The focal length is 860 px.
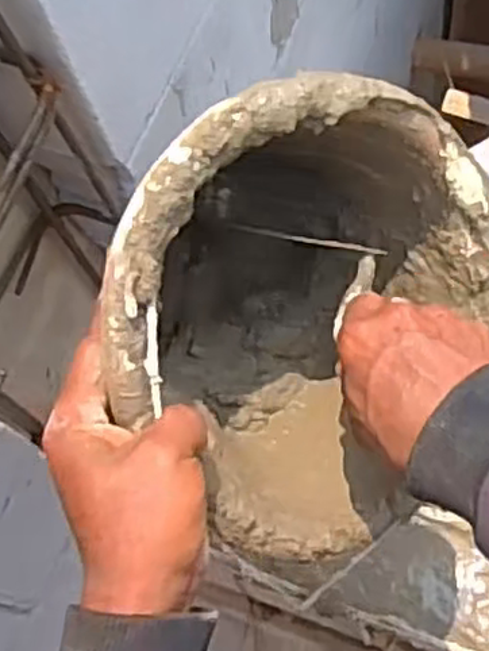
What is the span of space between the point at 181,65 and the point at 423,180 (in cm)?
28.1

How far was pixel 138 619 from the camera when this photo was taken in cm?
37.5

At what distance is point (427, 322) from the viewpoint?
42.5 centimetres

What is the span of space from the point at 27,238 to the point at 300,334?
27.4 centimetres

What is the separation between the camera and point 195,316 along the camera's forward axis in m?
0.592

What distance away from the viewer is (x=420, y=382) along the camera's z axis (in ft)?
1.310

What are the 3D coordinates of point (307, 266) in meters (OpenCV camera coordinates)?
(0.043, -0.040, 0.585)

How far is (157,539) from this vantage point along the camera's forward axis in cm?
38.0

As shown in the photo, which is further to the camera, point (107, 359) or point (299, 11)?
point (299, 11)

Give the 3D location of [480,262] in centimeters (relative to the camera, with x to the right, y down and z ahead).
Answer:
(14.1, -3.7, 50.6)

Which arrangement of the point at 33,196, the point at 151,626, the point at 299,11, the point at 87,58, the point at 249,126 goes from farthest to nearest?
the point at 299,11 > the point at 33,196 > the point at 87,58 > the point at 249,126 > the point at 151,626

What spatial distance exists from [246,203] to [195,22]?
19.4cm

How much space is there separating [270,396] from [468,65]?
1.450m

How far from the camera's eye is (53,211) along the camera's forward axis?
0.749m

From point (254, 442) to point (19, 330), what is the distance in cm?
27.4

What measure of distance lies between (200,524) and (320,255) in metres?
0.248

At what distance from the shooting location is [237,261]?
0.591m

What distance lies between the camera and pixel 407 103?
17.78 inches

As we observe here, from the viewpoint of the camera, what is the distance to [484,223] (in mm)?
495

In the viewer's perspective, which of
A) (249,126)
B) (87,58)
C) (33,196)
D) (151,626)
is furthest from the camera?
(33,196)

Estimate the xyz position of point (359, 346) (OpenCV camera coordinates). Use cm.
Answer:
(5.7, 1.0, 42.3)

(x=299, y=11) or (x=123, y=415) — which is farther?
(x=299, y=11)

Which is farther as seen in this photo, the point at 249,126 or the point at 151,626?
the point at 249,126
